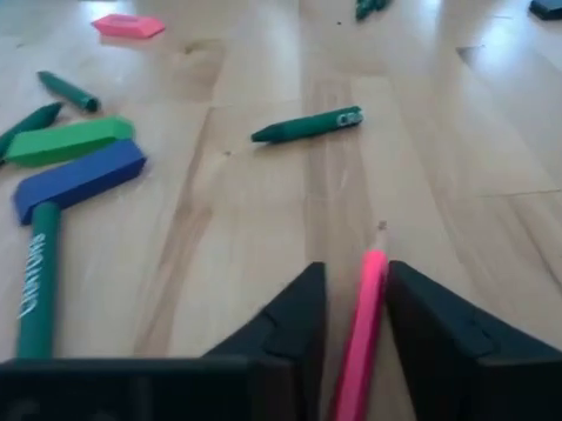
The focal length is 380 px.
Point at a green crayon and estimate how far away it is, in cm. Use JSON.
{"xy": [308, 122], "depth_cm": 18.0}
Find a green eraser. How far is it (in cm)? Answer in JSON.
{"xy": [69, 140], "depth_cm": 17.3}
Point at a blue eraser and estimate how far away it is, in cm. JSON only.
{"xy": [79, 180], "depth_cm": 15.3}
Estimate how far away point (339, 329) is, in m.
0.11
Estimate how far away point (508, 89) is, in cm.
21.5
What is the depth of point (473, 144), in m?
0.18
